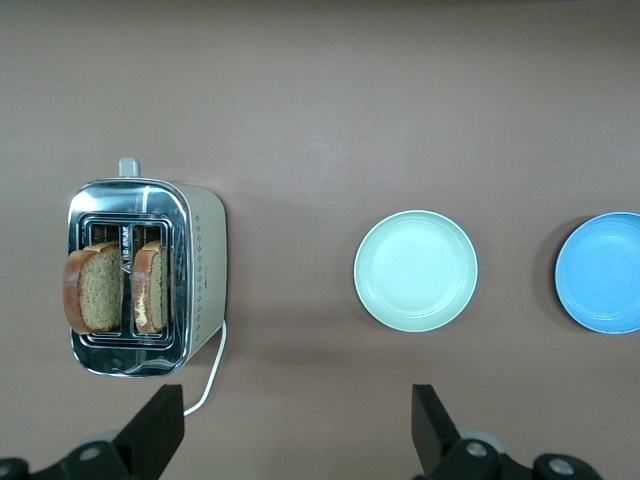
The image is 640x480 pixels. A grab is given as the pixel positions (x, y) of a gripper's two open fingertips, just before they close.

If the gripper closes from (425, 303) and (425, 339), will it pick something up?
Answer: Yes

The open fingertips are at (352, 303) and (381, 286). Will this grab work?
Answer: Yes

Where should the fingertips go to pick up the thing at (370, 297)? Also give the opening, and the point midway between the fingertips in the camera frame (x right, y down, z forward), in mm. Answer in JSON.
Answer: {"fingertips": [[373, 322], [390, 301]], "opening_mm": 45, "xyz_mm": [98, 113, 648]}

